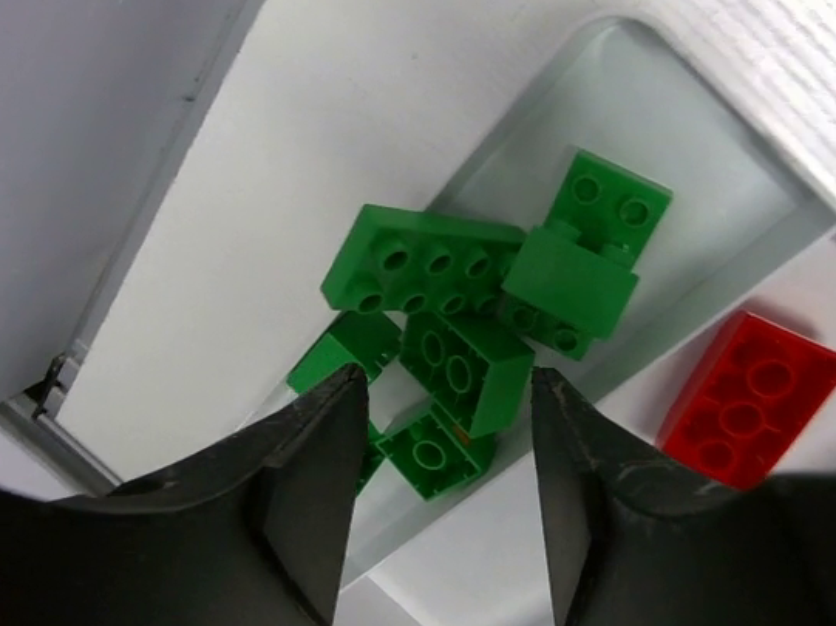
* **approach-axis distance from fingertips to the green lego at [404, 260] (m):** 0.034
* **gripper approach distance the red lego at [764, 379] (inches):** 0.7
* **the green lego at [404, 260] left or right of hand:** left
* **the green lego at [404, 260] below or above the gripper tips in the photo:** above
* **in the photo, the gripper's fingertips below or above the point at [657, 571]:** above
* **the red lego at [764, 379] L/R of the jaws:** right
